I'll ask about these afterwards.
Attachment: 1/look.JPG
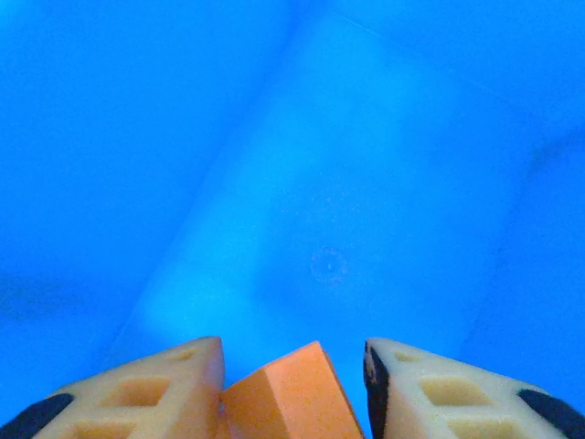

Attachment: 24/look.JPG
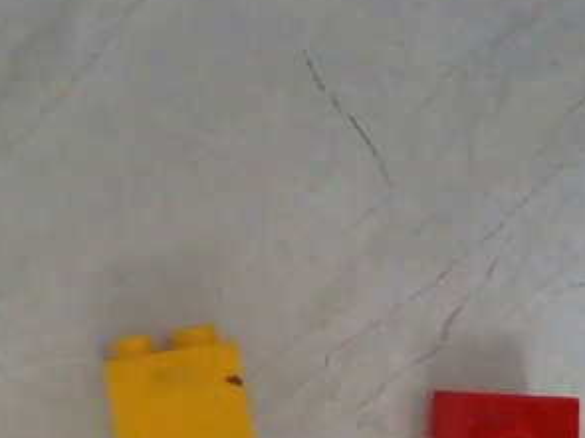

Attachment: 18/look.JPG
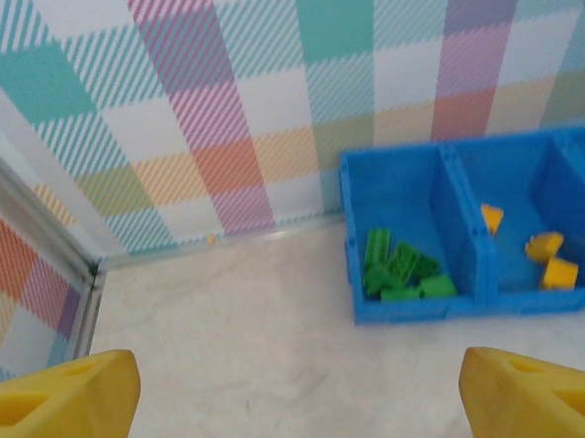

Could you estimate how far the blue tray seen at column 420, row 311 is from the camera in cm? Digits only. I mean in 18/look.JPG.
46
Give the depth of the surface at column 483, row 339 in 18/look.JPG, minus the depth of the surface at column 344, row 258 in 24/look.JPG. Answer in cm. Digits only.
25
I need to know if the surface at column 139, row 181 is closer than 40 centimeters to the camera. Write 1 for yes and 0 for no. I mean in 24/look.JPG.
1
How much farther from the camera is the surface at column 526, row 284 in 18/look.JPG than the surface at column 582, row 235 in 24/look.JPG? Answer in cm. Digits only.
27
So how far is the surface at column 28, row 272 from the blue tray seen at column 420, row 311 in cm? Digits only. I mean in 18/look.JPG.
55
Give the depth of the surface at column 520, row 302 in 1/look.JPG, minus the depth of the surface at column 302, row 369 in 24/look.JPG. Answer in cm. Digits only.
-9
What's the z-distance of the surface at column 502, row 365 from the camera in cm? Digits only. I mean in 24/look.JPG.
23
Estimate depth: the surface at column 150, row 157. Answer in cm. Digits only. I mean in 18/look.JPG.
54
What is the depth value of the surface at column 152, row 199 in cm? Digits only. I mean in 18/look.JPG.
60
